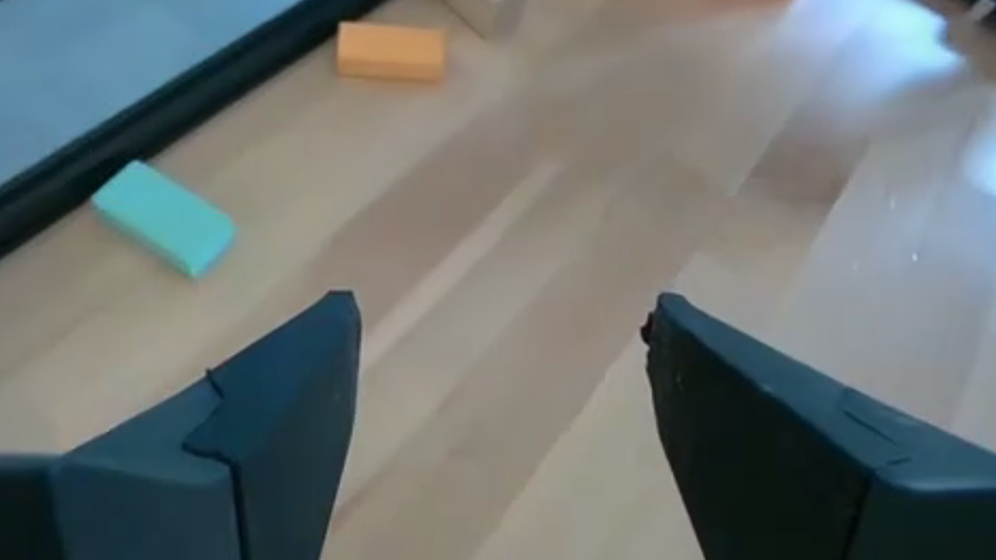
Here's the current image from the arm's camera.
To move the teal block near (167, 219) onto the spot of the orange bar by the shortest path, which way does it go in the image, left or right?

right

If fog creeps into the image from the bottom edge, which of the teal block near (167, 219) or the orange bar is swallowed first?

the teal block

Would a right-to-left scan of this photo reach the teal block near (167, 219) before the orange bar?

no

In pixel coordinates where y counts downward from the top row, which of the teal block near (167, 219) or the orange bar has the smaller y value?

the orange bar

